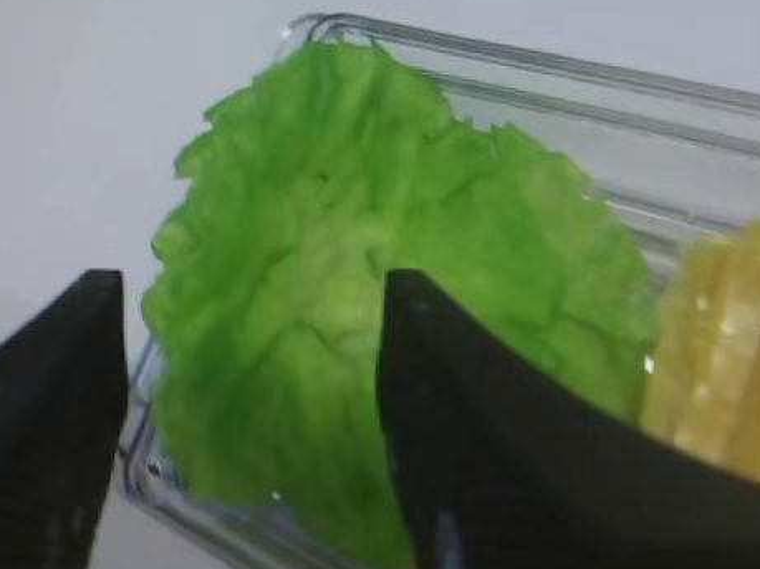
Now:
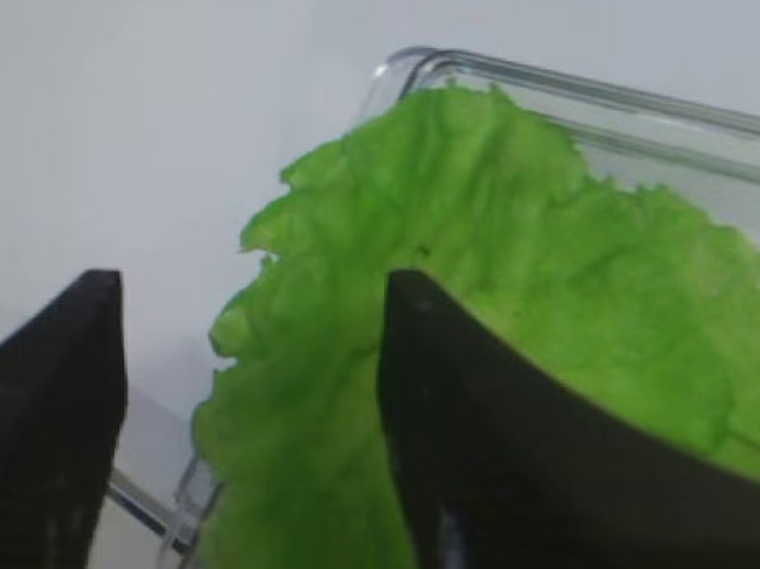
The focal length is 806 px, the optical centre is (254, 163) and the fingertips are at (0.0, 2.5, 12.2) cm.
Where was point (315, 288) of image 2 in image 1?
[235, 199]
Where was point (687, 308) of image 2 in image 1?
[530, 219]
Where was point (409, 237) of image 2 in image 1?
[310, 163]
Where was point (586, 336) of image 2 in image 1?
[454, 244]
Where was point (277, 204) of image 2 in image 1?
[202, 138]
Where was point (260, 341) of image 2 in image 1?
[192, 237]
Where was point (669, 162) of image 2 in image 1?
[516, 102]
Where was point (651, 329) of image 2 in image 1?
[503, 236]
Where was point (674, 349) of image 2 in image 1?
[521, 251]
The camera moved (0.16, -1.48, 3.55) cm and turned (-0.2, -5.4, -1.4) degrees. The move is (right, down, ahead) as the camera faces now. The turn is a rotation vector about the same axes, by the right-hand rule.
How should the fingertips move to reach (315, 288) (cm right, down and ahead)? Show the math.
Match in image 1: (235, 199)
Lens distortion: small
Without the rotation = (235, 199) rotated by (0.2, 5.4, 1.4) degrees = (310, 197)
Shift in y = 197 − 288 = -91 px
Pixels from centre = 197 − 163 = 34 px
Depth = (focal length × move down − pixels from centre × move ahead) / shift = (806 × (-1.48) − 34 × 3.55) / (-91) = (-1192.88 − 120.7) / (-91) = -1313.58 / (-91) = 14.4 cm
Right of the camera = (x − centre x) × depth / focal length = (315 − 254) × 14.4 / 806 = 1.1 cm
Down from the camera = (y − centre y) × depth / focal length = (288 − 163) × 14.4 / 806 = 2.2 cm
From the fingertips = (right, down, depth) − fingertips = (1.1, 2.2, 14.4) − (0.0, 2.5, 12.2) = (1.1, -0.3, 2.2) cm
If I closed now, would that point be between the fingertips? no
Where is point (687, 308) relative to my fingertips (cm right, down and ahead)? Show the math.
Match in image 1: (530, 219)
Lens distortion: small
Without the rotation = (530, 219) rotated by (0.2, 5.4, 1.4) degrees = (616, 226)
Shift in y = 226 − 308 = -82 px
Pixels from centre = 226 − 163 = 63 px
Depth = (focal length × move down − pixels from centre × move ahead) / shift = (806 × (-1.48) − 63 × 3.55) / (-82) = (-1192.88 − 223.65) / (-82) = -1416.53 / (-82) = 17.3 cm
Right of the camera = (x − centre x) × depth / focal length = (687 − 254) × 17.3 / 806 = 9.3 cm
Down from the camera = (y − centre y) × depth / focal length = (308 − 163) × 17.3 / 806 = 3.1 cm
From the fingertips = (right, down, depth) − fingertips = (9.3, 3.1, 17.3) − (0.0, 2.5, 12.2) = (9.3, 0.6, 5.1) cm
If I closed now, would that point be between the fingertips? no
